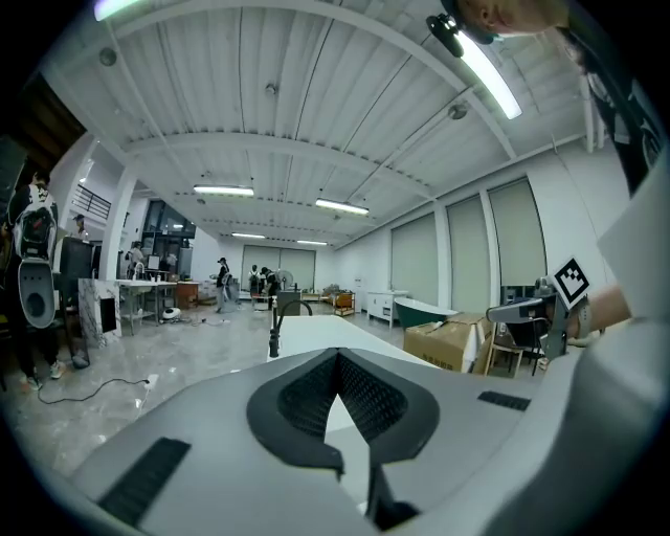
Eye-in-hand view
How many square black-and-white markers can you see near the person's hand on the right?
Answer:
There is one square black-and-white marker there.
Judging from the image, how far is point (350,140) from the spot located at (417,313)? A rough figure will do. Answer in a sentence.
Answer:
Taking depth into account, point (350,140) and the spot located at (417,313) are 2.9 m apart.
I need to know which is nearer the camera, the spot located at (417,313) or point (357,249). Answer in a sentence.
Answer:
Between point (357,249) and the spot located at (417,313), the nearer to the camera turns out to be the spot located at (417,313).
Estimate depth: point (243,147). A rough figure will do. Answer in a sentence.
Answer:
In camera coordinates, point (243,147) has a depth of 1.6 m.
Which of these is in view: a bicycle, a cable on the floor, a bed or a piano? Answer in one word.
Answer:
Cable
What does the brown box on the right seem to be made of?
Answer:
It seems to be made of cardboard.
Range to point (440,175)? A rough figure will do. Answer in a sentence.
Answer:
The depth at point (440,175) is 2.3 m.
